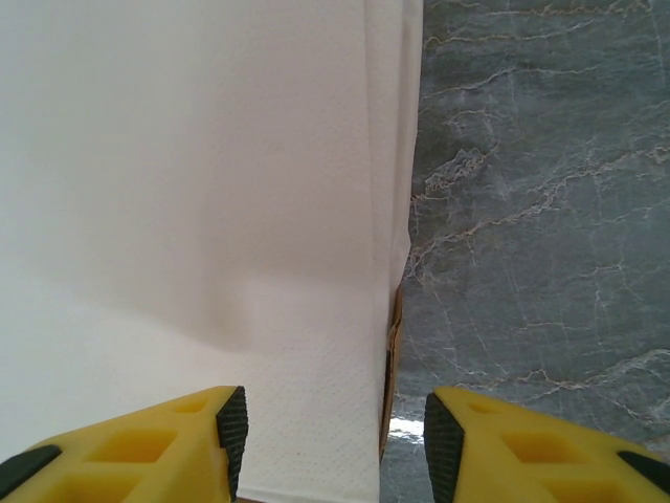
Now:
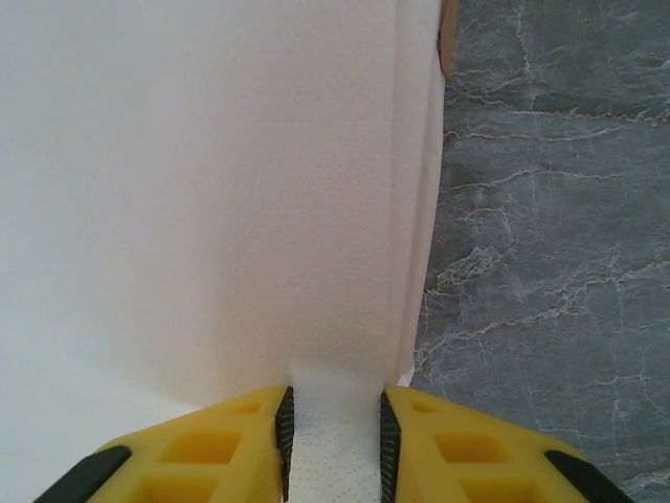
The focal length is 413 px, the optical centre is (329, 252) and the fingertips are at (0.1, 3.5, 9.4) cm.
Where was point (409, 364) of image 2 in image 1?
[402, 271]
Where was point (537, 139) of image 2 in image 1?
[514, 39]
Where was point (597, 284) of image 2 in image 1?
[576, 178]
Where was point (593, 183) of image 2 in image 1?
[568, 79]
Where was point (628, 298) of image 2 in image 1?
[605, 189]
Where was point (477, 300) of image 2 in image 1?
[464, 201]
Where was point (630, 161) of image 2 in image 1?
[603, 54]
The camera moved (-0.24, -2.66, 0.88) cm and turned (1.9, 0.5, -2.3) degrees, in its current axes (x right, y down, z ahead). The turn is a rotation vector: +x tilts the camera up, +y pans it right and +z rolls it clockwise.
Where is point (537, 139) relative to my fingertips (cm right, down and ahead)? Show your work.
Match in image 1: (514, 39)
Lens distortion: small
Corrected for the turn = (514, 39) rotated by (-1.9, -0.5, 2.3) degrees = (515, 64)
Parallax in y = 64 - 139 = -75 px
Pixels from centre = 64 - 252 = -188 px
Depth = (focal length × move down - pixels from centre × move ahead) / parallax = (413 × (-2.66) - (-188) × 0.88) / (-75) = (-1098.58 - (-165.44)) / (-75) = -933.14 / (-75) = 12.4 cm
Right of the camera = (x - centre x) × depth / focal length = (537 - 329) × 12.4 / 413 = 6.2 cm
Down from the camera = (y - centre y) × depth / focal length = (139 - 252) × 12.4 / 413 = -3.4 cm
Offset = (right, down, depth) - fingertips = (6.2, -3.4, 12.4) - (0.1, 3.5, 9.4) = (6.1, -6.9, 3.0) cm
Between the fingers? no
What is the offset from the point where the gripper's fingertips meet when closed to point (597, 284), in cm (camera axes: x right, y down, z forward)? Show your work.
Match in image 1: (576, 178)
Lens distortion: small
Corrected for the turn = (576, 178) rotated by (-1.9, -0.5, 2.3) degrees = (572, 202)
Parallax in y = 202 - 284 = -82 px
Pixels from centre = 202 - 252 = -50 px
Depth = (focal length × move down - pixels from centre × move ahead) / parallax = (413 × (-2.66) - (-50) × 0.88) / (-82) = (-1098.58 - (-44)) / (-82) = -1054.58 / (-82) = 12.9 cm
Right of the camera = (x - centre x) × depth / focal length = (597 - 329) × 12.9 / 413 = 8.4 cm
Down from the camera = (y - centre y) × depth / focal length = (284 - 252) × 12.9 / 413 = 1.0 cm
Offset = (right, down, depth) - fingertips = (8.4, 1.0, 12.9) - (0.1, 3.5, 9.4) = (8.3, -2.5, 3.5) cm
Between the fingers? no
